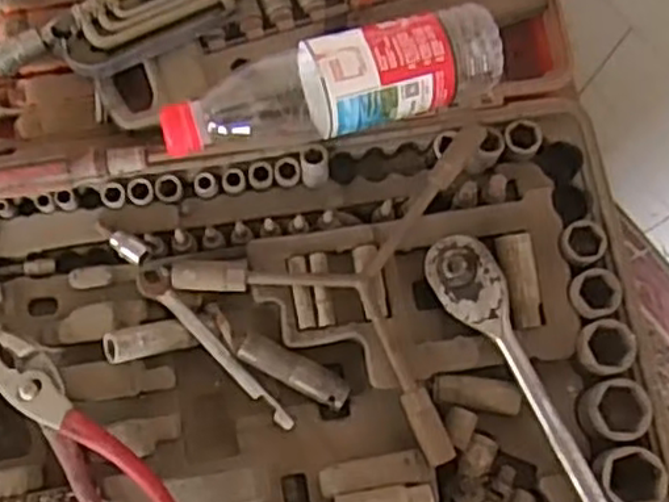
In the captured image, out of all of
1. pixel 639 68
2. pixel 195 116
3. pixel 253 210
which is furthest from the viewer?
pixel 639 68

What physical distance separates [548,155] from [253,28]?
0.772 ft

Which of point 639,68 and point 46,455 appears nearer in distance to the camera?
point 46,455

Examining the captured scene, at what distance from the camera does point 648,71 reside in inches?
38.88

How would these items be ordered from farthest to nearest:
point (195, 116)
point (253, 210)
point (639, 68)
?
point (639, 68) → point (253, 210) → point (195, 116)

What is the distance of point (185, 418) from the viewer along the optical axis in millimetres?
568

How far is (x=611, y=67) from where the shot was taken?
106.0 centimetres

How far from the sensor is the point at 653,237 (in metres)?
1.23

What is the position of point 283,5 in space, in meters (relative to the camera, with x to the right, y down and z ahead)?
(-0.037, -0.177, 0.605)

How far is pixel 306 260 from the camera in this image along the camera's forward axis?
574mm

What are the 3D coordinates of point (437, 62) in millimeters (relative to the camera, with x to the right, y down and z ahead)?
(66, -122, 542)

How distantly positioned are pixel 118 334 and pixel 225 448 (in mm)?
109

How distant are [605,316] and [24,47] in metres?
0.44

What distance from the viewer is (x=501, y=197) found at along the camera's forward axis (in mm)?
591

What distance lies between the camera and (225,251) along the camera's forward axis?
1.918ft

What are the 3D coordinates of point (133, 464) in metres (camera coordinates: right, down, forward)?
(-0.126, 0.133, 0.518)

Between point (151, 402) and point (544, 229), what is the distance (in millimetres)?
295

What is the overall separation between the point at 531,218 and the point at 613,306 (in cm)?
8.1

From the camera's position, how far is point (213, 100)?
21.04 inches

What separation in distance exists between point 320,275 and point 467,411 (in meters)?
0.13

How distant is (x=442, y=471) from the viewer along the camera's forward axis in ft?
1.81

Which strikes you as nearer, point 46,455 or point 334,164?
point 46,455
